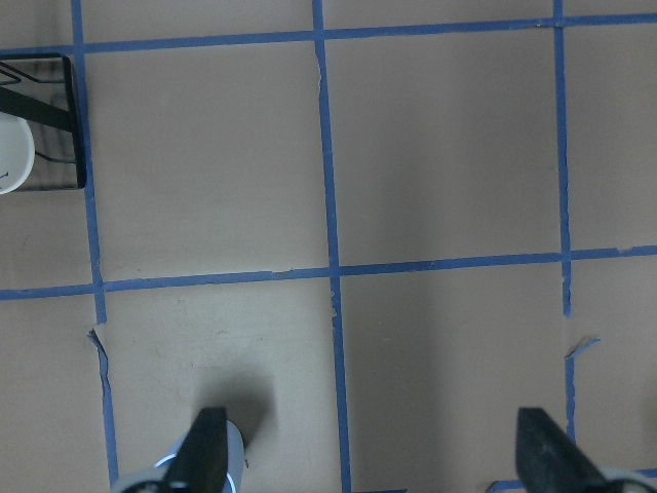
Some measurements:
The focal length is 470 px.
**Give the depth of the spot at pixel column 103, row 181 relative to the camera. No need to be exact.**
19 inches

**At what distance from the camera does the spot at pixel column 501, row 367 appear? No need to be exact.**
20 inches

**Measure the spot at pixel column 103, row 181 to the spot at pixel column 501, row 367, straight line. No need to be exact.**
18 inches

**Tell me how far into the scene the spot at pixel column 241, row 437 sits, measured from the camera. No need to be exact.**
20 inches

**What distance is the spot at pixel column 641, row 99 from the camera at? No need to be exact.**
19 inches

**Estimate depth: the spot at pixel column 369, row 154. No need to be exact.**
19 inches

